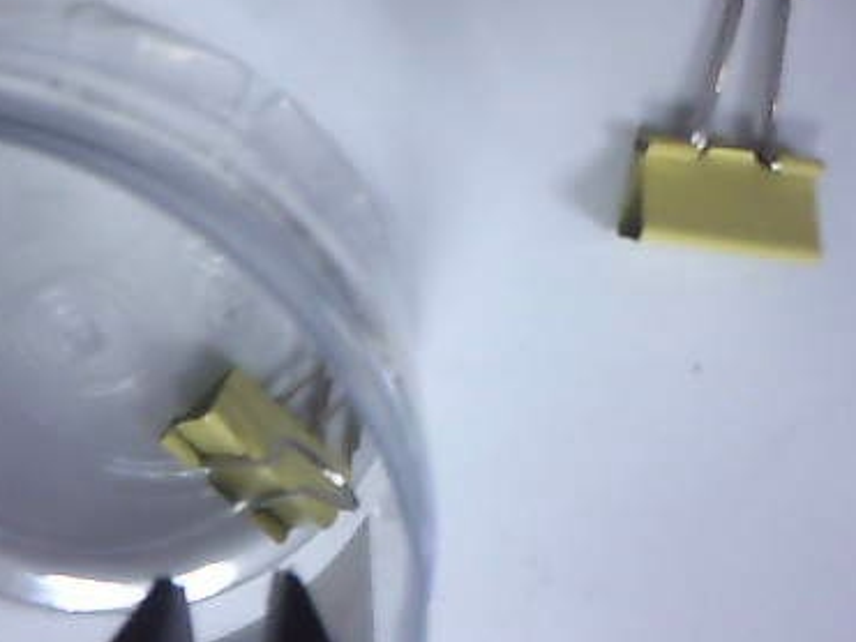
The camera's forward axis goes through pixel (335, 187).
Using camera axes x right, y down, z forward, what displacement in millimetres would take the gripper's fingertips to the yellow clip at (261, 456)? (-2, 3, 64)
